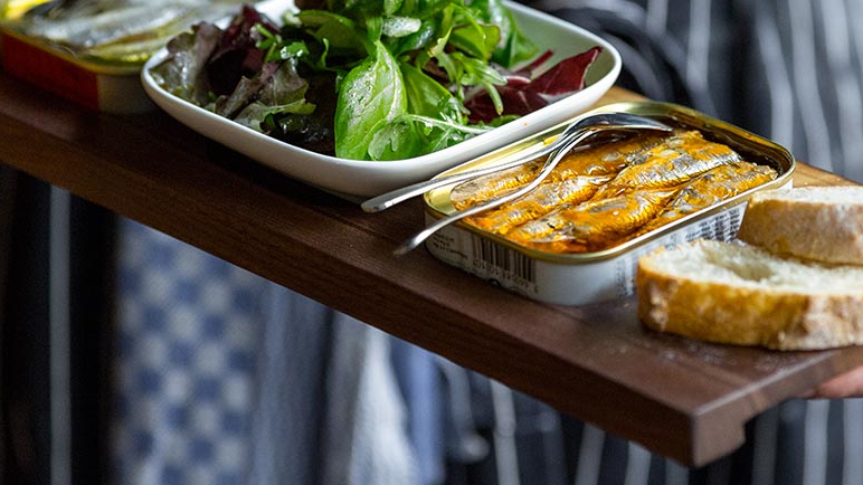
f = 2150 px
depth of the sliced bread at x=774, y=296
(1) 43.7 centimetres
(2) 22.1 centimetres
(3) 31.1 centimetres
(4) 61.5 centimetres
4
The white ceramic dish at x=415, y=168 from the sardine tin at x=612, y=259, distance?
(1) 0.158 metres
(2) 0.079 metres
2
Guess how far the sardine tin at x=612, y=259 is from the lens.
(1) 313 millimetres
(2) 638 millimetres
2
